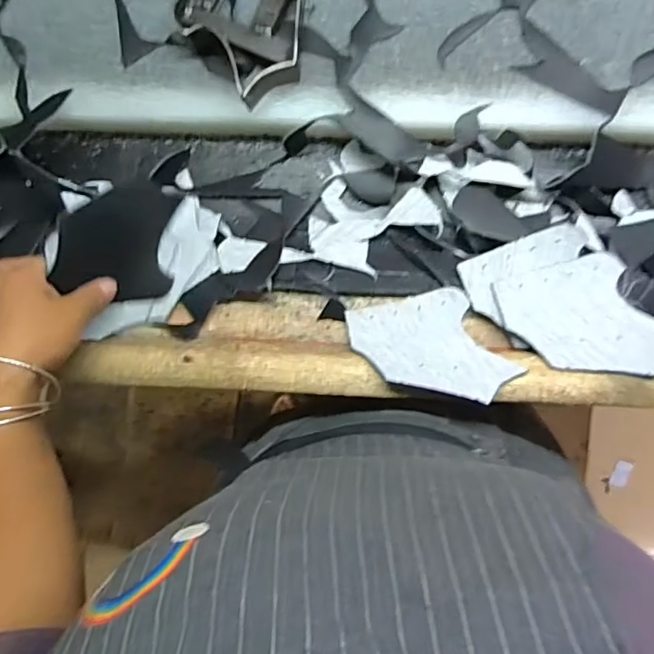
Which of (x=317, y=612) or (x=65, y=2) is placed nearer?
(x=317, y=612)

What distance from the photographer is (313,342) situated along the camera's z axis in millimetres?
471

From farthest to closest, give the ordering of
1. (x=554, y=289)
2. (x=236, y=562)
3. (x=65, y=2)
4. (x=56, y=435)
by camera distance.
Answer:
(x=56, y=435), (x=65, y=2), (x=554, y=289), (x=236, y=562)

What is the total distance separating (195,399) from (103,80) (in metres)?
1.011

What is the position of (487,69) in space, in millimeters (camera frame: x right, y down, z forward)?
(133, -214, 451)

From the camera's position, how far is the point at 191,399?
139.0 centimetres

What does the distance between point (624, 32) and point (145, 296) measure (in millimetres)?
454

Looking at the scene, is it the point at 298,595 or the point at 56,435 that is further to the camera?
the point at 56,435

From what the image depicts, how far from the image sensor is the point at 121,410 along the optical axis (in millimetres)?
1374

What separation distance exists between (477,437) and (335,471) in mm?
177

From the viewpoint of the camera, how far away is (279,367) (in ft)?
1.430

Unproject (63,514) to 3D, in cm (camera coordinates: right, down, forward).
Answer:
(-17.0, 12.1, 35.2)

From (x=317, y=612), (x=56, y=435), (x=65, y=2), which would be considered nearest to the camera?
(x=317, y=612)

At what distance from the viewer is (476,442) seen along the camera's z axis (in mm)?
413

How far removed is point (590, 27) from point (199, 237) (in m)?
0.370

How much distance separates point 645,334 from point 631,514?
135.4cm

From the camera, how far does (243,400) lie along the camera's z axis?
1356 millimetres

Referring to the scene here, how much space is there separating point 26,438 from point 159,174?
23.8 cm

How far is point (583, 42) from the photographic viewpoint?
0.446 meters

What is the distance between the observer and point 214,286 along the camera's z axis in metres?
0.475

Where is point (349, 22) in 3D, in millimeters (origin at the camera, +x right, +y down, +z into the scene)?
(19, -259, 462)

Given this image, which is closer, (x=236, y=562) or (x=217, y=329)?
(x=236, y=562)

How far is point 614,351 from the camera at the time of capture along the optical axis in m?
0.413
